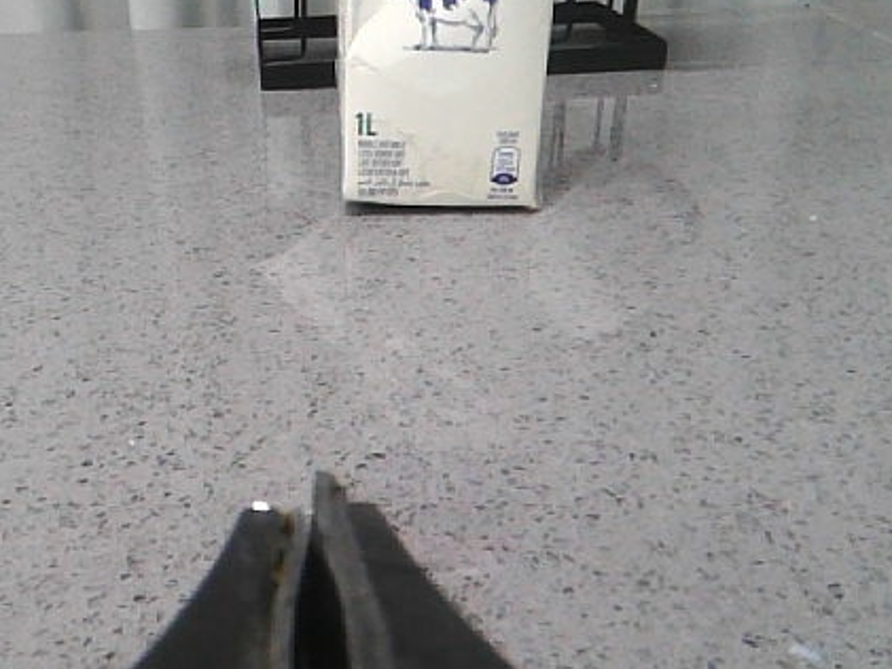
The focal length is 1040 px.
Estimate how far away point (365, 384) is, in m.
0.286
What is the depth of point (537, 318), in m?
0.318
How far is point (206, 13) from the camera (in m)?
0.748
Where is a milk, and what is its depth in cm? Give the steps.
Pixel: (443, 56)
Endpoints: (340, 42), (549, 42)
Size in the image = 549 - 340 = 209 px
True size ≈ 7.2 cm
Depth = focal length × true size / size in the image = 1040 × 7.2 / 209 = 35.8 cm
